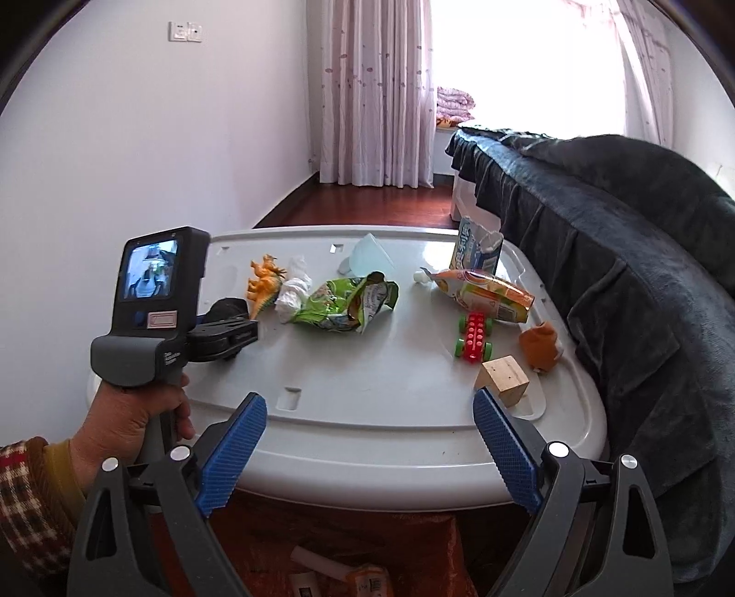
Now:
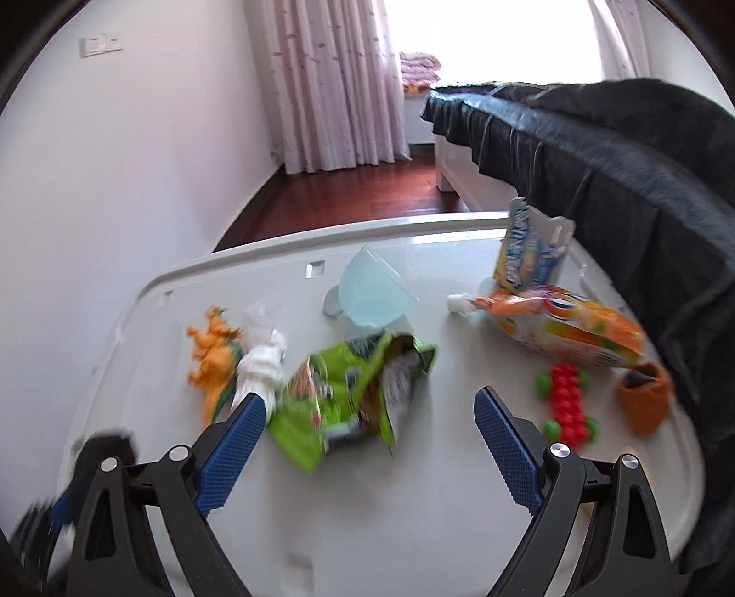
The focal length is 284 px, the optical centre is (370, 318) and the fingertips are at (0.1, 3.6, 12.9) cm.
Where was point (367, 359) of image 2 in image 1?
[358, 285]
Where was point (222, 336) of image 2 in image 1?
[272, 271]
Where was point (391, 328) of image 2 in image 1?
[373, 270]
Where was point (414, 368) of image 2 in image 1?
[382, 296]
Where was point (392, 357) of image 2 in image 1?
[371, 283]
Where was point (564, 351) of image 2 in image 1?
[478, 304]
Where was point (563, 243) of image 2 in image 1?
[491, 245]
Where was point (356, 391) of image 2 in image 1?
[348, 299]
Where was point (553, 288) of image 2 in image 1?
[479, 270]
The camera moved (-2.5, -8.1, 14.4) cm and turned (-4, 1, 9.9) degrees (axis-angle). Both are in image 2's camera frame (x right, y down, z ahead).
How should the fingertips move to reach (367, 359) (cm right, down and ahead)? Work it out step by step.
In image 1: (358, 285)
Lens distortion: small
With the camera's turn undone = (358, 285) rotated by (4, -1, -9.9) degrees = (346, 268)
Parallax in y = 268 − 359 = -91 px
Pixels from centre = 268 − 318 = -50 px
Depth = (focal length × move down − pixels from centre × move ahead) ÷ parallax = (284 × (-8.1) − (-50) × 14.4) ÷ (-91) = (-2300.4 − (-720)) ÷ (-91) = -1580.4 ÷ (-91) = 17.4 cm
Right of the camera = (x − centre x) × depth ÷ focal length = (367 − 370) × 17.4 ÷ 284 = -0.2 cm
Down from the camera = (y − centre y) × depth ÷ focal length = (359 − 318) × 17.4 ÷ 284 = 2.5 cm
From the fingertips = (right, down, depth) − fingertips = (-0.2, 2.5, 17.4) − (0.1, 3.6, 12.9) = (-0.3, -1.1, 4.5) cm
Is that point where the fingertips would close? no
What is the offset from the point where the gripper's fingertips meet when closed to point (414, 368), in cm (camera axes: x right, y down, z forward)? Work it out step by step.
In image 1: (382, 296)
Lens distortion: small
With the camera's turn undone = (382, 296) rotated by (4, -1, -9.9) degrees = (371, 275)
Parallax in y = 275 − 368 = -93 px
Pixels from centre = 275 − 318 = -43 px
Depth = (focal length × move down − pixels from centre × move ahead) ÷ parallax = (284 × (-8.1) − (-43) × 14.4) ÷ (-93) = (-2300.4 − (-619.2)) ÷ (-93) = -1681.2 ÷ (-93) = 18.1 cm
Right of the camera = (x − centre x) × depth ÷ focal length = (414 − 370) × 18.1 ÷ 284 = 2.8 cm
Down from the camera = (y − centre y) × depth ÷ focal length = (368 − 318) × 18.1 ÷ 284 = 3.2 cm
From the fingertips = (right, down, depth) − fingertips = (2.8, 3.2, 18.1) − (0.1, 3.6, 12.9) = (2.7, -0.4, 5.2) cm
Is that point where the fingertips would close? no
